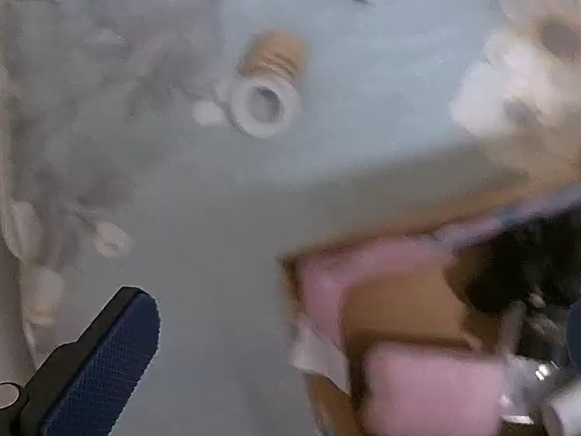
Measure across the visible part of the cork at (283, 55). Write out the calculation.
True size ≈ 4.2 cm
Edge pixels: (247, 52), (306, 57)
Size in the image = √((306 − 247)² + (57 − 52)²) = 59 px
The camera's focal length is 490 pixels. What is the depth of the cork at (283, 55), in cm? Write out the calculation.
Depth = focal length × true size / size in the image = 490 × 4.2 / 59 = 34.9 cm
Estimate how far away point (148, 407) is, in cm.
26.4
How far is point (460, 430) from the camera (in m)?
0.258
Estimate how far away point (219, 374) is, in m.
0.273
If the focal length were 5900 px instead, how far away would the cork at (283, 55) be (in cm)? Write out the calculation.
Depth = focal length × true size / size in the image = 5900 × 4.2 / 59 = 420.0 cm
